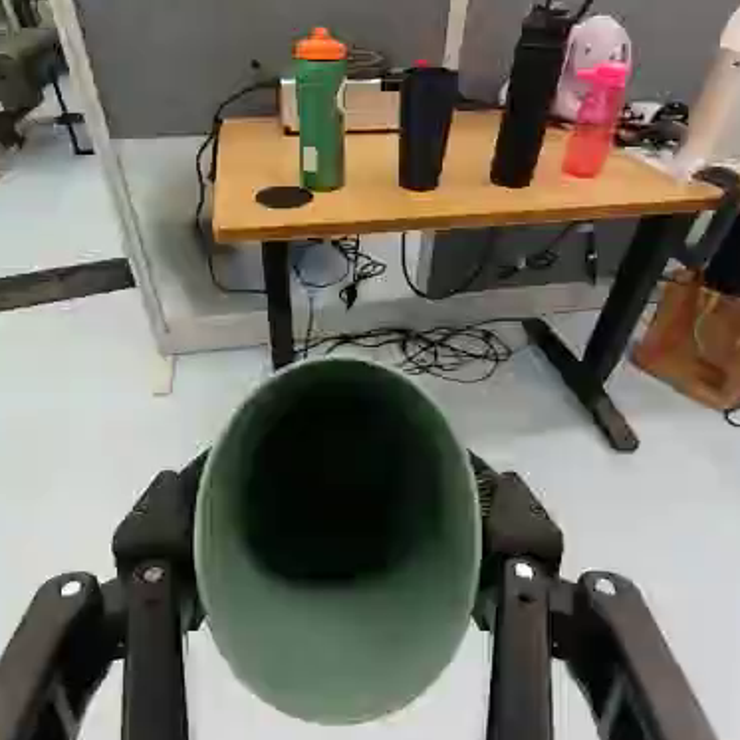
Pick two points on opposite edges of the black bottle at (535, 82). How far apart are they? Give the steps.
True size ≈ 7.6 cm
Opposite edges: (510, 74), (557, 90)
Size in the image = √((557 − 510)² + (90 − 74)²) = 50 px
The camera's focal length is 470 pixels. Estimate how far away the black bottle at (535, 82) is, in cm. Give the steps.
Distance = focal length × true size / size in the image = 470 × 7.6 / 50 = 71.4 cm
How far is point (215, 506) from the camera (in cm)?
12.3
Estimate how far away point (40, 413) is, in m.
1.388
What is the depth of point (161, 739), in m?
0.086
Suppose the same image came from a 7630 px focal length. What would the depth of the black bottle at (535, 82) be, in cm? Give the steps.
Distance = focal length × true size / size in the image = 7630 × 7.6 / 50 = 1159.8 cm
